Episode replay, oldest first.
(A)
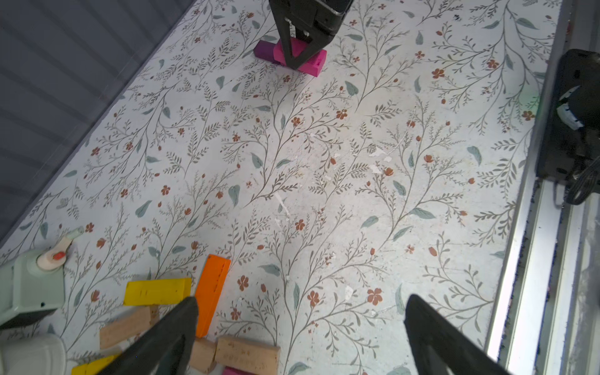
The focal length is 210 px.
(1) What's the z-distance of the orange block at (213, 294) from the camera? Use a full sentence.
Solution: The depth at the orange block at (213, 294) is 26.9 cm.
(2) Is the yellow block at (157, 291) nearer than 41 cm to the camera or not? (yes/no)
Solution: Yes.
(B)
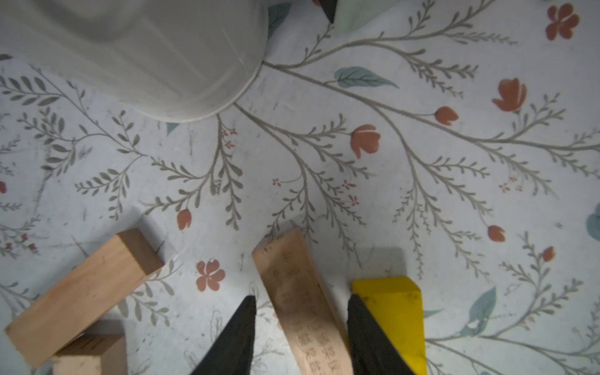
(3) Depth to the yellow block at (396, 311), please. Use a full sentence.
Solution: From the viewpoint of this photo, the yellow block at (396, 311) is 9.4 cm away.
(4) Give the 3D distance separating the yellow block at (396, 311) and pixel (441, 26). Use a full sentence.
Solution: The distance separating the yellow block at (396, 311) and pixel (441, 26) is roughly 12.8 cm.
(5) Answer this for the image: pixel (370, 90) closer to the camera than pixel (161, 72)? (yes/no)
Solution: No.
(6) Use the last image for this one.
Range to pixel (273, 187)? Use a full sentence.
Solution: In camera coordinates, pixel (273, 187) has a depth of 10.8 cm.
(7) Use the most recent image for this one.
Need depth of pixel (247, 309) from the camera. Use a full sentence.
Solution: Measured from the camera, pixel (247, 309) is 8.5 cm away.
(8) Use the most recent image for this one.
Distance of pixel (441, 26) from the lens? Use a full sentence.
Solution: The distance between the camera and pixel (441, 26) comes out to 10.2 cm.
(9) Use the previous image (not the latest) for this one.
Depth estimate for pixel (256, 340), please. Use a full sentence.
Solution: Pixel (256, 340) lies at roughly 25.6 cm from the camera.
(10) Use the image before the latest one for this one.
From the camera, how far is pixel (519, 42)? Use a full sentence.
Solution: Pixel (519, 42) is at a depth of 32.5 cm.
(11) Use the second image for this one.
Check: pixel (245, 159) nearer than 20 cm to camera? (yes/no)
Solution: Yes.
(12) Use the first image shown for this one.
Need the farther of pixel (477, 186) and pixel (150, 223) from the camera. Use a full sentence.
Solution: Between pixel (477, 186) and pixel (150, 223), the greater distance from the camera belongs to pixel (150, 223).
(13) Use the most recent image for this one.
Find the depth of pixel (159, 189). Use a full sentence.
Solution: The depth of pixel (159, 189) is 11.0 cm.
